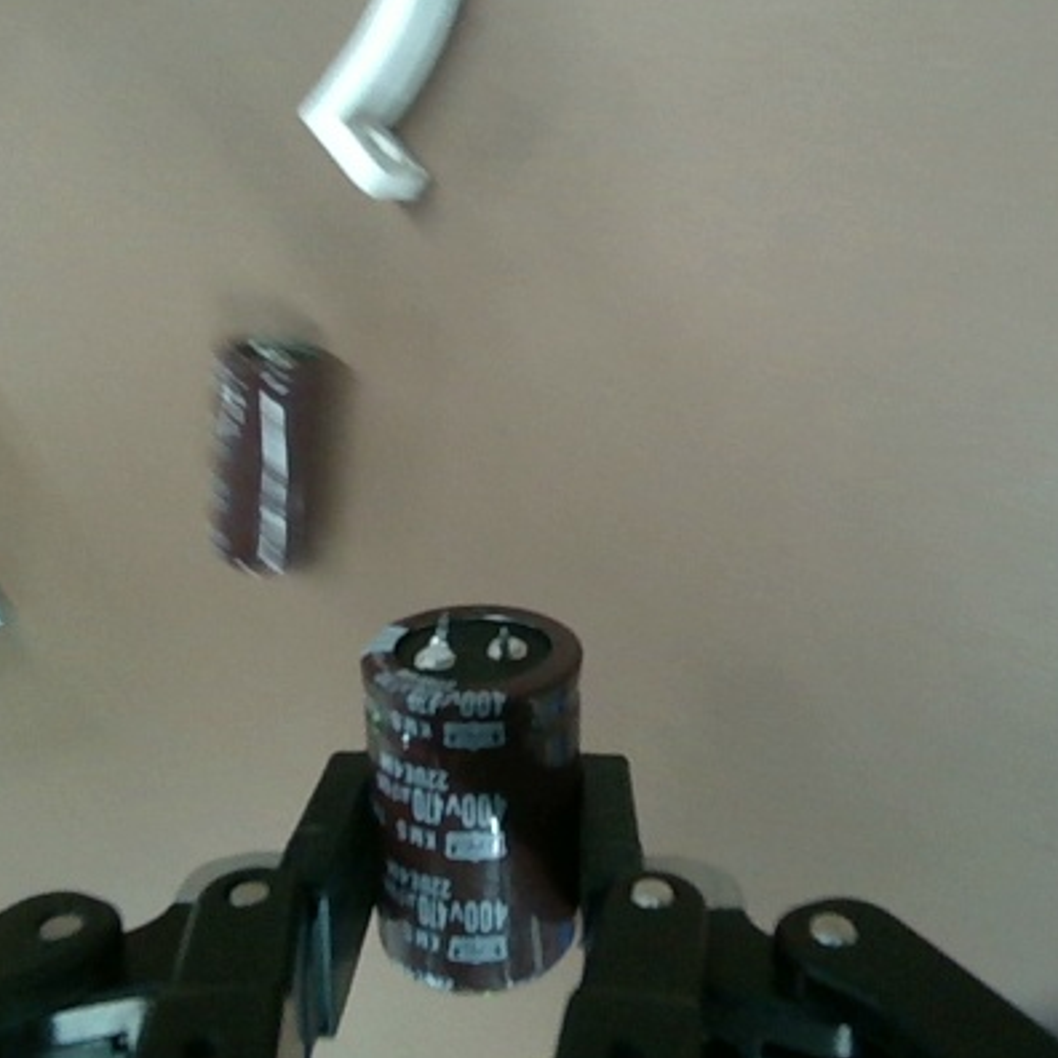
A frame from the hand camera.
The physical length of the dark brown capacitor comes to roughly 5cm.
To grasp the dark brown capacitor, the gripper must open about 3cm.
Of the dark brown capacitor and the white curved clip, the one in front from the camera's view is the dark brown capacitor.
